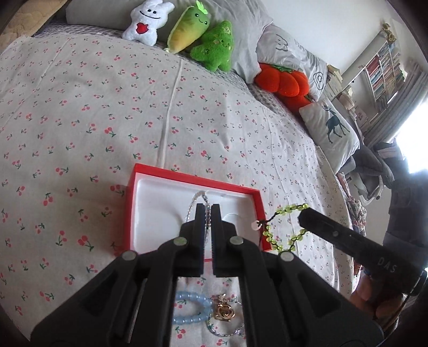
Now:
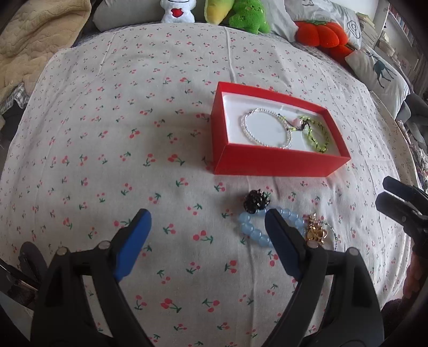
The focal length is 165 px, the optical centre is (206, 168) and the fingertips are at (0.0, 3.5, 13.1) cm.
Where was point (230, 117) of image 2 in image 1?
[142, 210]
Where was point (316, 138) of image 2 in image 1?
[238, 224]
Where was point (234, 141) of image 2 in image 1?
[139, 246]
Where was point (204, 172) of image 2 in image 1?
[112, 259]
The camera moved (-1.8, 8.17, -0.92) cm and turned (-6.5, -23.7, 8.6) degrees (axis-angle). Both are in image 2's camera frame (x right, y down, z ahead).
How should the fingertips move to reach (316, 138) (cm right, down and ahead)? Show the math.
Match in image 1: (238, 224)
Lens distortion: too large to triangulate
Estimated depth: about 18.4 cm
Right of the camera: about 14.8 cm
Down from the camera: about -4.0 cm
Offset = (right, down, depth) - fingertips = (14.8, -4.0, 18.4) - (0.0, 3.5, 13.1) = (14.8, -7.5, 5.3) cm
Is that point where the fingertips would close? no
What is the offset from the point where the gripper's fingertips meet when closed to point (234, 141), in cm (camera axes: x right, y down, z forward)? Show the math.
Match in image 1: (139, 246)
Lens distortion: too large to triangulate
Estimated depth: about 15.8 cm
Right of the camera = (x - centre x) * depth / focal length = (234 - 206) * 15.8 / 165 = 2.7 cm
Down from the camera = (y - centre y) * depth / focal length = (141 - 168) * 15.8 / 165 = -2.6 cm
Offset = (right, down, depth) - fingertips = (2.7, -2.6, 15.8) - (0.0, 3.5, 13.1) = (2.7, -6.1, 2.7) cm
Is that point where the fingertips would close? no
